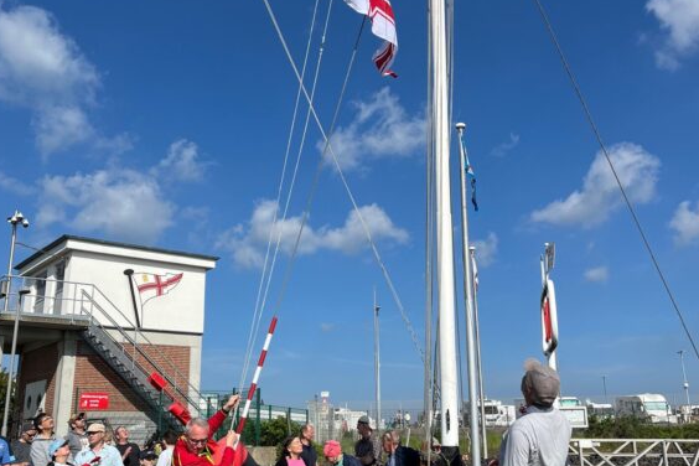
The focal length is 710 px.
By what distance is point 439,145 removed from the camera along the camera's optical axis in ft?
22.2

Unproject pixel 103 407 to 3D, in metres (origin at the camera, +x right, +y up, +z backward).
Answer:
(-7.80, -5.52, -22.58)

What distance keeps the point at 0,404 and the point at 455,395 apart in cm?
2595

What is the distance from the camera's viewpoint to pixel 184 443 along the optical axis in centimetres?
492

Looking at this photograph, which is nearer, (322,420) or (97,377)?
(97,377)

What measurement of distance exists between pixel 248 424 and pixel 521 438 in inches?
758

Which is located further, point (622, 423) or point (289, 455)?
point (622, 423)

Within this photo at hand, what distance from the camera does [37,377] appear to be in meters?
24.4

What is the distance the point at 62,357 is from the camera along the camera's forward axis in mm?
22605

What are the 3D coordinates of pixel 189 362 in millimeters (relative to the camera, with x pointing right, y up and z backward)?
(-5904, -4765, -26166)

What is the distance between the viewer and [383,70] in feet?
28.5

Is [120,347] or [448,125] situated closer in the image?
[448,125]

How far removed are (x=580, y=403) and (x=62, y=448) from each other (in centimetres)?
3130

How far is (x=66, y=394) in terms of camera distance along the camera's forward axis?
2234cm

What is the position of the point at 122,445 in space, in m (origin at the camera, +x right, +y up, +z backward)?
(-3.62, -3.39, -11.35)

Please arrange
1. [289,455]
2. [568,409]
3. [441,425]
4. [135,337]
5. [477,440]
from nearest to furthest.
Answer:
[441,425] < [289,455] < [477,440] < [568,409] < [135,337]

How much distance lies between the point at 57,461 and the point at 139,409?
52.2 ft

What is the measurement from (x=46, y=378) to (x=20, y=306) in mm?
3308

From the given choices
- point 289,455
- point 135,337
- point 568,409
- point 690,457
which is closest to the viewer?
point 289,455

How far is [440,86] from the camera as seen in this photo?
6.97m

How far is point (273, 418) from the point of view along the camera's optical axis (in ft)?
73.9

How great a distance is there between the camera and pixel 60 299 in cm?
2249

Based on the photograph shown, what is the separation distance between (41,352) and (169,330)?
4321 millimetres
